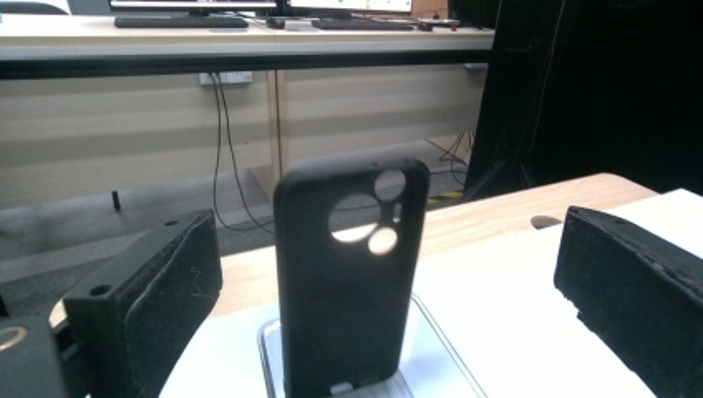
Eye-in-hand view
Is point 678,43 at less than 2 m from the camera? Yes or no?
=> Yes
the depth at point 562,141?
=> Approximately 1.34 m
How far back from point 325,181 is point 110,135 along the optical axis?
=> Approximately 1.00 m
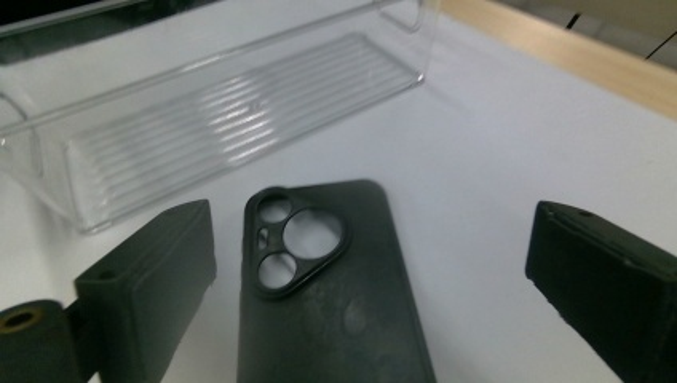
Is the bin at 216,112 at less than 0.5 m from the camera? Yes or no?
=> Yes
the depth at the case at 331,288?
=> Approximately 0.15 m
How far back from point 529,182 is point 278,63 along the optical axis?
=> Approximately 0.09 m
